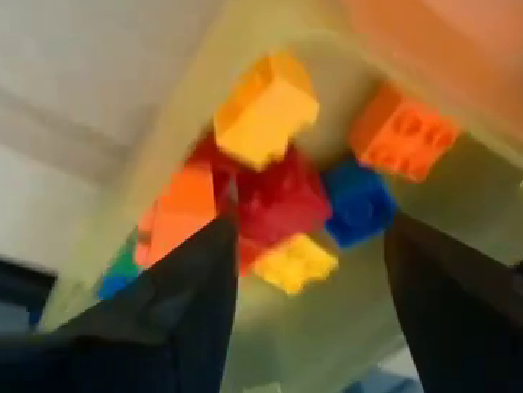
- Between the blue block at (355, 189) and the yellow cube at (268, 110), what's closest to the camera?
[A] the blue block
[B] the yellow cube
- [B] the yellow cube
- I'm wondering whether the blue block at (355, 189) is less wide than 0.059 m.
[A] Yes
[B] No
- [A] Yes
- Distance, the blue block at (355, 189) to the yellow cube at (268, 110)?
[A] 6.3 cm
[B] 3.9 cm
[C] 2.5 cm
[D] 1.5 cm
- [A] 6.3 cm
